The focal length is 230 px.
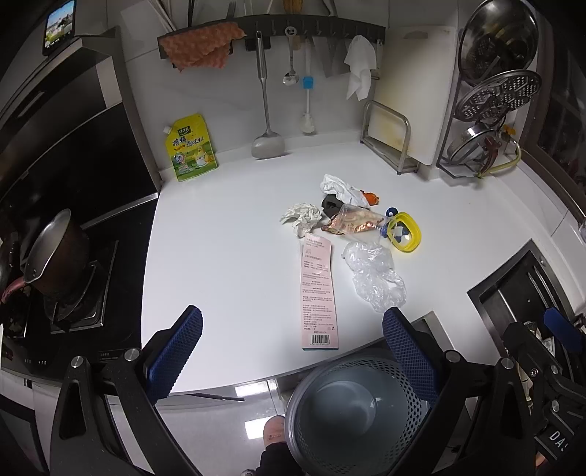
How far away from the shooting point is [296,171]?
1.880 feet

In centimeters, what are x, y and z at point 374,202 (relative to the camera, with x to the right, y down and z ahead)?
(18.1, -9.5, 46.9)

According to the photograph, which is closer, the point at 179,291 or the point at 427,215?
the point at 179,291

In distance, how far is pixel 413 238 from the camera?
403mm

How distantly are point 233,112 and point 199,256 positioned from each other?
40.6 centimetres

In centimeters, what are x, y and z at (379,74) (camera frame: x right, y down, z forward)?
(25.9, -50.8, 48.8)

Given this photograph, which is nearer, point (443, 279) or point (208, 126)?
point (443, 279)

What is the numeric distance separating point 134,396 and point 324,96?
2.359 feet

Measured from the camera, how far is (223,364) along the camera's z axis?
27.6 cm

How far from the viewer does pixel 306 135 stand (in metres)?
0.642

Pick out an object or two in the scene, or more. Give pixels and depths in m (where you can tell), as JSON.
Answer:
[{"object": "grey perforated bin", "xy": [352, 410], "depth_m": 0.458}, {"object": "long pink paper box", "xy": [318, 293], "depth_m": 0.343}, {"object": "clear snack wrapper", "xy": [353, 223]}, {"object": "yellow ring lid", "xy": [403, 233]}, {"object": "crumpled clear plastic bag", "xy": [374, 275]}, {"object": "yellow-green pouch", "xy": [190, 147], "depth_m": 0.538}]

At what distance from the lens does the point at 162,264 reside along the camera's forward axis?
0.391 meters

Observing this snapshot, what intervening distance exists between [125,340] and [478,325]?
62.5 centimetres

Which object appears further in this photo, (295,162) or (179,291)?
(295,162)

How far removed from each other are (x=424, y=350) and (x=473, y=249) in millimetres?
476

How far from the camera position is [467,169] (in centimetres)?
51.5

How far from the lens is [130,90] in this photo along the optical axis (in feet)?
1.177

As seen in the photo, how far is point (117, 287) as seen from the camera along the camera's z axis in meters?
0.354
